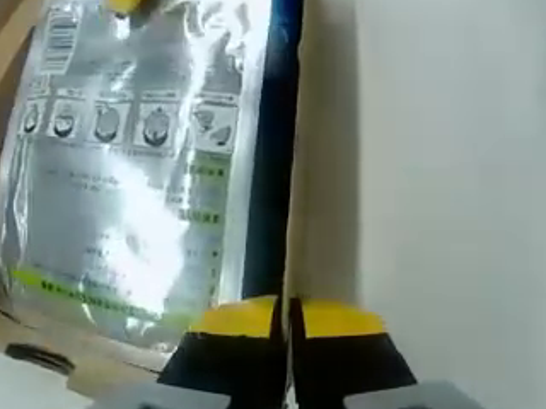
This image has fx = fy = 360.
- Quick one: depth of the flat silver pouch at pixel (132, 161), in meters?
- The camera is 0.138 m from the flat silver pouch at pixel (132, 161).
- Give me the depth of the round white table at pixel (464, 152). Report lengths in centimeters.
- Estimated at 19.6 cm.
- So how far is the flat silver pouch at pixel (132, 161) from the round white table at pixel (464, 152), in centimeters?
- That's roughly 18.4 cm.
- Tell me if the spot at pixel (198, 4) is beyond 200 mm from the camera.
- No
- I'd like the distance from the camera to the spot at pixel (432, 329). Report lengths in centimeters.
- About 16.6 cm.
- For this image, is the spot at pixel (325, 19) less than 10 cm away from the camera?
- No
